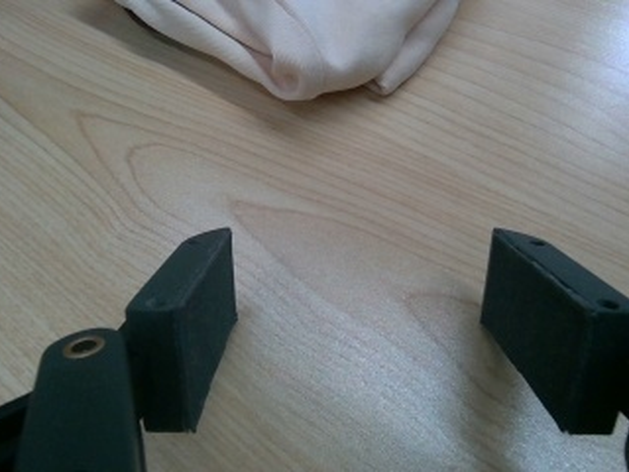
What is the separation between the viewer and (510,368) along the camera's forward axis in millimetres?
99

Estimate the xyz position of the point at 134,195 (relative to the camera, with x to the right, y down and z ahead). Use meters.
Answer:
(-0.054, -0.012, 0.130)

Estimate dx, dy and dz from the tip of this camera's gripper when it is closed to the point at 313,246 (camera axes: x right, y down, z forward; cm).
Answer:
(-1.1, -0.6, 0.6)

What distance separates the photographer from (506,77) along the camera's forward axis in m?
0.16

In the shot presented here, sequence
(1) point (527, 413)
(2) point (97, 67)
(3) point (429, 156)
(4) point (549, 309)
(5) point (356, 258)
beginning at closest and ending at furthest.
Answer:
(4) point (549, 309), (1) point (527, 413), (5) point (356, 258), (3) point (429, 156), (2) point (97, 67)

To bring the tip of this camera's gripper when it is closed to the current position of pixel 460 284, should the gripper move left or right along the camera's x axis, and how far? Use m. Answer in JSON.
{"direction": "right", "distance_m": 0.027}

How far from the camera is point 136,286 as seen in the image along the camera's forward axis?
11.3cm

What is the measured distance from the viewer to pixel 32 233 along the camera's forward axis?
4.82 inches

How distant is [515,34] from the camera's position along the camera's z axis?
0.576 ft

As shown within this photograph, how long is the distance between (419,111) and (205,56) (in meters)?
0.09

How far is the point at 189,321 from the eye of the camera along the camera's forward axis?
67mm

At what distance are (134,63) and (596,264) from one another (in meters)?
0.17

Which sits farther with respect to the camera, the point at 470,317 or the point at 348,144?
the point at 348,144

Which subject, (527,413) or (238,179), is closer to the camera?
(527,413)

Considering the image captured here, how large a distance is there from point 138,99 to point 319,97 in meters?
0.07

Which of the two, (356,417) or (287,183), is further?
(287,183)

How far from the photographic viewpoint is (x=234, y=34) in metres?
0.15

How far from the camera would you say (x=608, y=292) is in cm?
6.5

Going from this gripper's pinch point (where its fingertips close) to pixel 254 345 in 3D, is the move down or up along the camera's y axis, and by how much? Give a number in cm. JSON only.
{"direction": "down", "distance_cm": 1.8}

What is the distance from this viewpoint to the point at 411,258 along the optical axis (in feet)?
0.38

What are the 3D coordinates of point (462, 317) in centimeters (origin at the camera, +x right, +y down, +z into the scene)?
(3.7, 2.0, 10.6)

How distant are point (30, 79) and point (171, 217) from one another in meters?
0.09

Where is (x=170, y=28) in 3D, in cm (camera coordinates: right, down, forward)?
(-5.2, -7.6, 15.6)

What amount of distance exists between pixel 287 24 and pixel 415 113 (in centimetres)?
5.2

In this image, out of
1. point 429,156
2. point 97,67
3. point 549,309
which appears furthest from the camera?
point 97,67

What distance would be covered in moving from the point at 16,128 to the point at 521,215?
16.7 centimetres

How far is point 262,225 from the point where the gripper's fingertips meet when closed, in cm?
3.1
